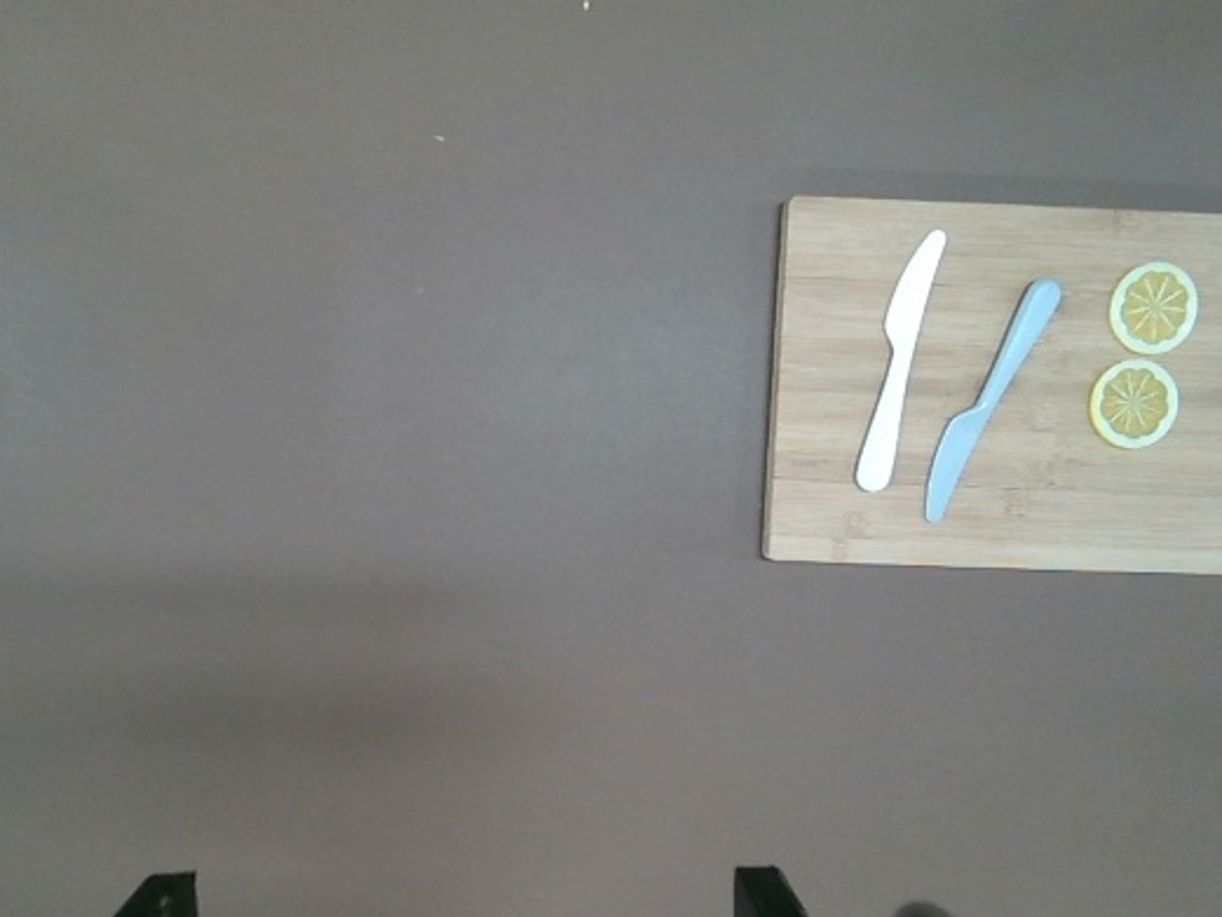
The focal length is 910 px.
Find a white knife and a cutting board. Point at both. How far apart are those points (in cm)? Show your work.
White knife: pixel (904, 315), depth ≈ 59.4 cm
Cutting board: pixel (1049, 496), depth ≈ 61.0 cm
Offset in the image plane ≈ 15.8 cm
Depth offset = 61.0 - 59.4 = 1.6 cm
Straight-line distance = sqrt(offset in the image plane^2 + depth offset^2) = sqrt(15.8^2 + 1.6^2) = 15.9 cm
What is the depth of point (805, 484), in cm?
60.6
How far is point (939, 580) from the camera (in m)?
0.63
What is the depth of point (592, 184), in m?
0.60
